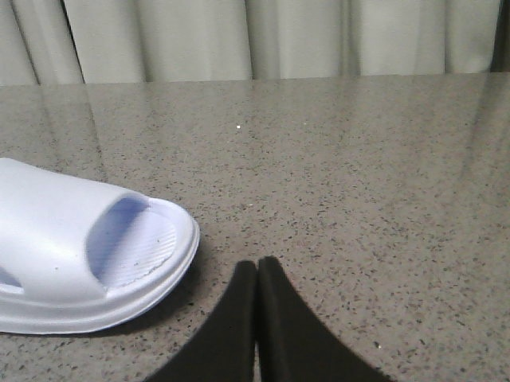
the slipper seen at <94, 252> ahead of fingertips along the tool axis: 7.4 cm
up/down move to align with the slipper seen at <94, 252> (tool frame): 3.1 cm down
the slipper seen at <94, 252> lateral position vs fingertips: 8.2 cm to the left
